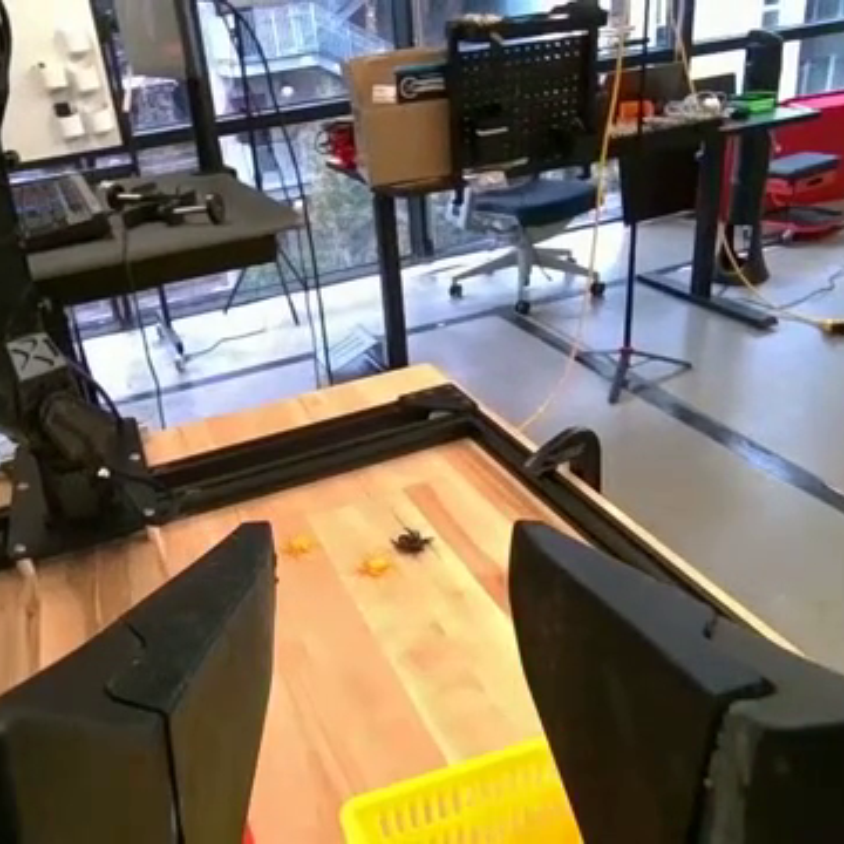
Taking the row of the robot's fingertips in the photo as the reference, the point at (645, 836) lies below it.
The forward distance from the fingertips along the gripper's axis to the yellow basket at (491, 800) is 178 mm.
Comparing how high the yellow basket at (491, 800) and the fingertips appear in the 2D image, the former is lower.
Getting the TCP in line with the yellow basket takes 65 mm to the right and 241 mm down.
